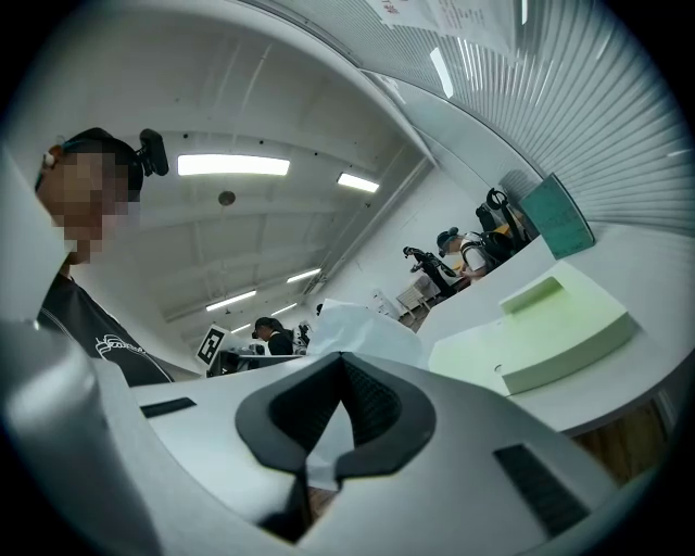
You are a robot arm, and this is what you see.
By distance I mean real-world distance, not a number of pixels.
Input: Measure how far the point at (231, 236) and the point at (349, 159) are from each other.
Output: I'd say 10.4 ft.
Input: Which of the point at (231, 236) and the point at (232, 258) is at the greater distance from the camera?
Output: The more distant is the point at (232, 258).
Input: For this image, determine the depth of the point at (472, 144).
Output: Somewhere near 2.8 ft.
